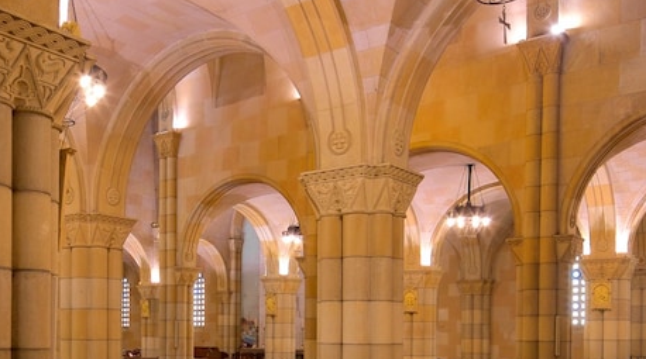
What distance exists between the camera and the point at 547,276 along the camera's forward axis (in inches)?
557

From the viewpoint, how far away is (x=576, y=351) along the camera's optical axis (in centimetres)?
2676

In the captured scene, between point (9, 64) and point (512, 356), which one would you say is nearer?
point (9, 64)

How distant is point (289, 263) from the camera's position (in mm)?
25725

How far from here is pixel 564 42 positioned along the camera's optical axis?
15180 millimetres

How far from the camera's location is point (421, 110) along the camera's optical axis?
1698 cm

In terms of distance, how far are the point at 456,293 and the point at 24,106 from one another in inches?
1072

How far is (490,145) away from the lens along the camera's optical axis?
51.7ft

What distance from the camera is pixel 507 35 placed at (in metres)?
15.6

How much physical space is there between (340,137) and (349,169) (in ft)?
1.44

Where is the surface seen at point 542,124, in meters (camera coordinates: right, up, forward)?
(4.02, 1.02, 15.09)

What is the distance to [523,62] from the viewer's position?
1533 cm

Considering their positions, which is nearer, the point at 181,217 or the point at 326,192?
the point at 326,192

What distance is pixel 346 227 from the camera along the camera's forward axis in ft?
30.5

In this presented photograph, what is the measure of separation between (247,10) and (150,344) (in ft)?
73.8

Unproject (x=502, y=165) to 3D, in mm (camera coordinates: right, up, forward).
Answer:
(3408, 266, 15521)

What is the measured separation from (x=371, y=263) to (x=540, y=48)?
25.1 ft

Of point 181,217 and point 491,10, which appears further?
point 181,217

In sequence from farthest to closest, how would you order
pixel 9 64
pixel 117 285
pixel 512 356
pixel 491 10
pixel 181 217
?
pixel 512 356, pixel 181 217, pixel 491 10, pixel 117 285, pixel 9 64

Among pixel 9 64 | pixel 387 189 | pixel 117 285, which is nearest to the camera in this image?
pixel 9 64

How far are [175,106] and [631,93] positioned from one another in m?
11.7

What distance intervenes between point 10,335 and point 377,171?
18.4 feet

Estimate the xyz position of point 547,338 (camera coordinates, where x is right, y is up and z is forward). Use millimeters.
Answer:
(3823, -2766, 13934)
